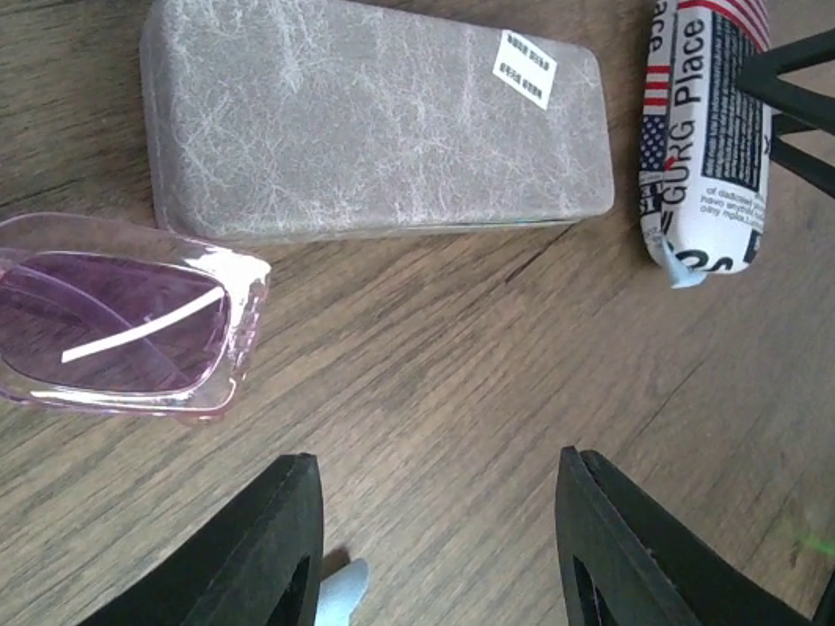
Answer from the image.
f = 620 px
The real width of the grey case is roughly 66 millimetres.
